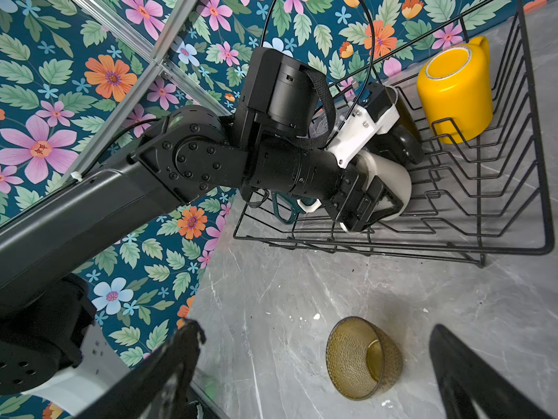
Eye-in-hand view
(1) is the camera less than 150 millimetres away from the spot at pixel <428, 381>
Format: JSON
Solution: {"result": false}
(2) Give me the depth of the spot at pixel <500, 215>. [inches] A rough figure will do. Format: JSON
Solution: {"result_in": 9}
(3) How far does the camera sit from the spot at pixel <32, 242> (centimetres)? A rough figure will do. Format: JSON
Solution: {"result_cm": 21}
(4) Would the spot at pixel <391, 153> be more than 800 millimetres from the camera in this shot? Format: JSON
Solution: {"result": false}
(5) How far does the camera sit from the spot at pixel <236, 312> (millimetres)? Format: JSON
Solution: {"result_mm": 565}
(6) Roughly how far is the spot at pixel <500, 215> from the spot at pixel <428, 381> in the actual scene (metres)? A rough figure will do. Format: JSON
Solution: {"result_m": 0.20}
